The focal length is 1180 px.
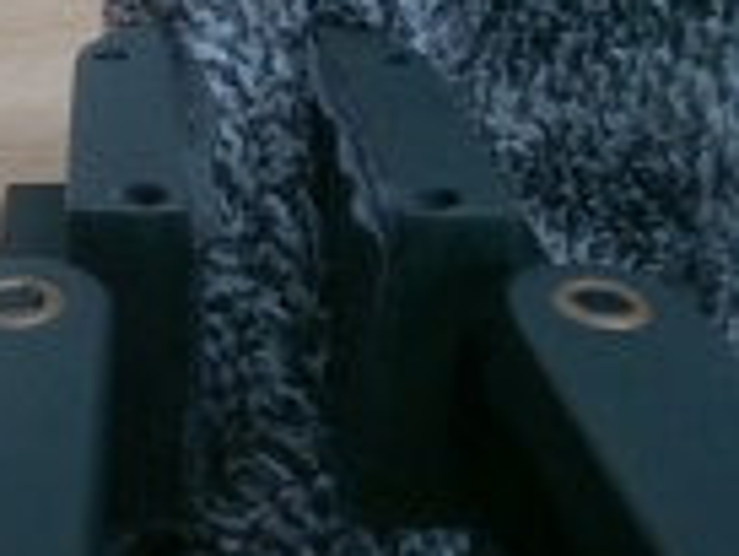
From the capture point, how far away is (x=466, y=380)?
0.09 m

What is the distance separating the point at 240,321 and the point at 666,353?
3.6 centimetres

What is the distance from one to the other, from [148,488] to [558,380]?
0.105 feet

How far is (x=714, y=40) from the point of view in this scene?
0.13m

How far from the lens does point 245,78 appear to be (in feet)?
0.35

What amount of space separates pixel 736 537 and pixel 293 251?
0.05 meters

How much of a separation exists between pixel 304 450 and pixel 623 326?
3.1 centimetres

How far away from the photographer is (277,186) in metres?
0.10

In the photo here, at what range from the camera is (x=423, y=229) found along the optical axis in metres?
0.08

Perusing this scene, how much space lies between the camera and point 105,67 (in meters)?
0.10

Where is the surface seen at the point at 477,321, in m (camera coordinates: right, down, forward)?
(0.007, 0.003, 0.087)

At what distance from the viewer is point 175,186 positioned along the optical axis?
0.278 ft

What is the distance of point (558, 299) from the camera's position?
0.08m

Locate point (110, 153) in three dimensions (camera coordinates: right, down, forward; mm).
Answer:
(-20, -9, 88)

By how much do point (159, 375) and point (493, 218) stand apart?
2.6cm

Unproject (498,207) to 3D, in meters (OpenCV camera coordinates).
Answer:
(0.009, -0.005, 0.087)

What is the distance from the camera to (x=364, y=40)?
0.11 metres
